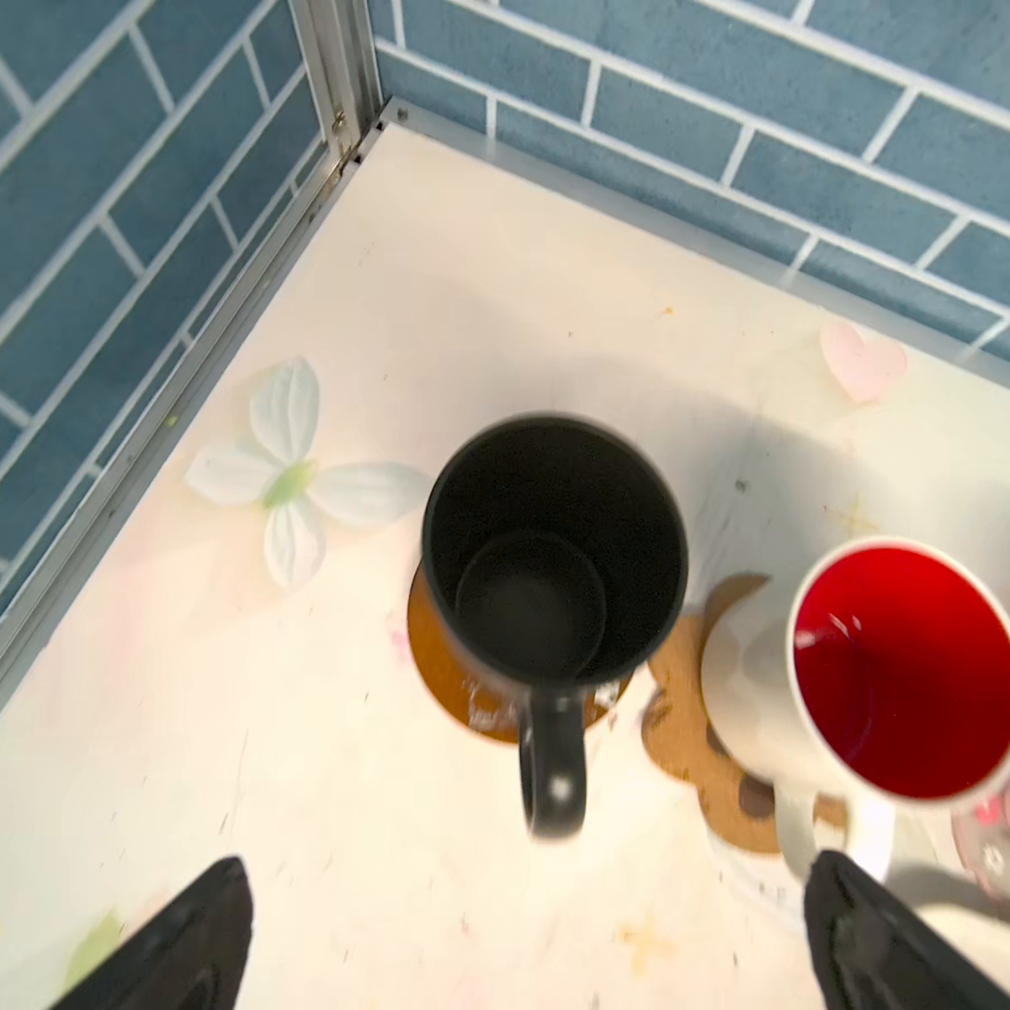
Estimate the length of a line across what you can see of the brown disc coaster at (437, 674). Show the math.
Physical size ≈ 7.2 cm
Edge pixels: (408, 605), (501, 742)
Apparent size = √((501 − 408)² + (742 − 605)²) = 166 px
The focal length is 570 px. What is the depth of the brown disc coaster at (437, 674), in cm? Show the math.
Distance = focal length × physical size ÷ apparent size = 570 × 7.2 ÷ 166 = 24.7 cm
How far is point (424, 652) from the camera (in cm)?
26.1
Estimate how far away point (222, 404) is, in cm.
28.8
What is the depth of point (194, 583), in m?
0.262
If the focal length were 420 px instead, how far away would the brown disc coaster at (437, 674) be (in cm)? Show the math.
Distance = focal length × physical size ÷ apparent size = 420 × 7.2 ÷ 166 = 18.2 cm
